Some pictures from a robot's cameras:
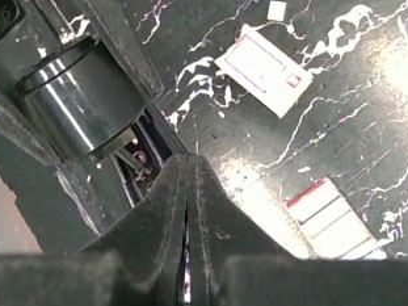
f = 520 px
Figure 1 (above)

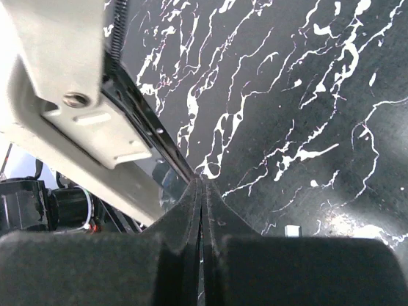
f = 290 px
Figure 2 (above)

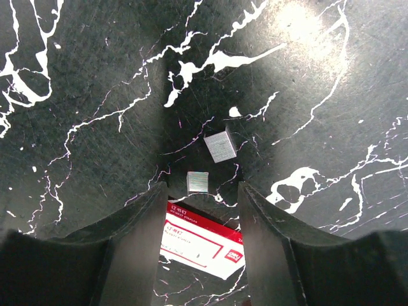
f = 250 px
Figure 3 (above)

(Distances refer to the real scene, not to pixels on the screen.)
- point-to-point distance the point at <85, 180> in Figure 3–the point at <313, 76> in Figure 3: 15cm.
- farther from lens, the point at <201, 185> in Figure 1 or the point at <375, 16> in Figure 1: The point at <375, 16> in Figure 1.
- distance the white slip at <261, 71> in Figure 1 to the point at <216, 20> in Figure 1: 6cm.
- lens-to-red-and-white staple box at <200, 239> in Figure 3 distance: 16cm.
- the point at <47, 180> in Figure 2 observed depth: 53cm.
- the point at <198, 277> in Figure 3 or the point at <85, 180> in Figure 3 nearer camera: The point at <85, 180> in Figure 3.
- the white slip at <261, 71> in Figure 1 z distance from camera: 39cm.
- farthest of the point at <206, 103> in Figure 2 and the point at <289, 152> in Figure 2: The point at <206, 103> in Figure 2.
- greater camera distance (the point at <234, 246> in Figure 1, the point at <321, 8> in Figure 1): The point at <321, 8> in Figure 1.
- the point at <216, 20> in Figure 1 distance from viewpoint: 41cm.
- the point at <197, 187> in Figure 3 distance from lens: 16cm.
